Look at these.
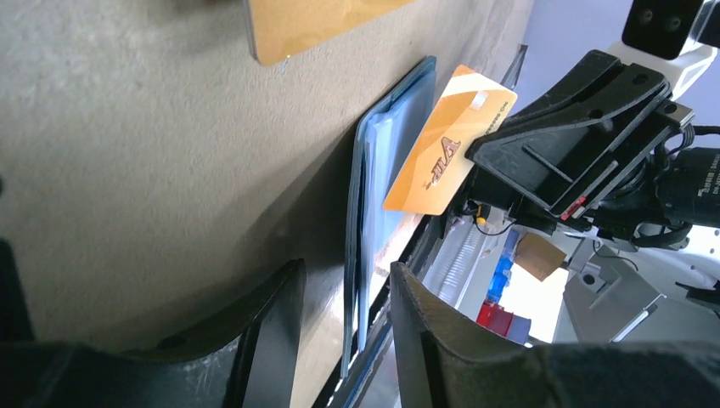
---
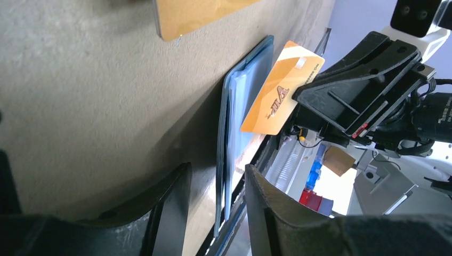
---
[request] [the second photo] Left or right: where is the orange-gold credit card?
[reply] right
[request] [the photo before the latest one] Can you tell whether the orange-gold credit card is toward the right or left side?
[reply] right
